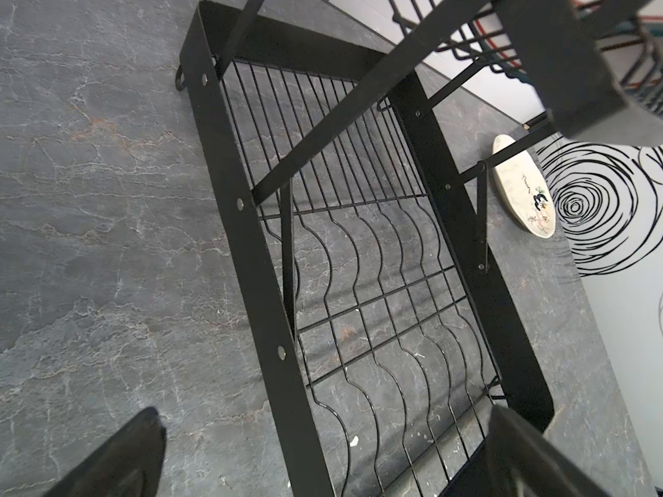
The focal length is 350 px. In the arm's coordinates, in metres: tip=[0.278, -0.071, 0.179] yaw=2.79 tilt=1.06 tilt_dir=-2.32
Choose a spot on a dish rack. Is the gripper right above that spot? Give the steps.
Dish rack: at (394, 347)
Going straight down, the gripper lands at: (168, 420)
Gap right in the image ≈ 0.203 m
Gap up in the image ≈ 0.059 m
Image right, in the arm's axes = (cos(yaw), sin(yaw)) = (cos(2.79), sin(2.79)) = (-0.939, 0.344)
Image up, in the arm's axes = (-sin(yaw), cos(yaw)) = (-0.344, -0.939)
Move = gap right × image right + gap up × image up = 0.203 × (-0.939, 0.344) + 0.059 × (-0.344, -0.939) = (-0.211, 0.014) m
Target = tip + move = (0.278, -0.071) + (-0.211, 0.014) = (0.067, -0.057) m
Distance to move = √((-0.211)² + 0.014²) = 0.211 m
Lined up (within 0.02 m)? 0.211 ≥ 0.02, so no
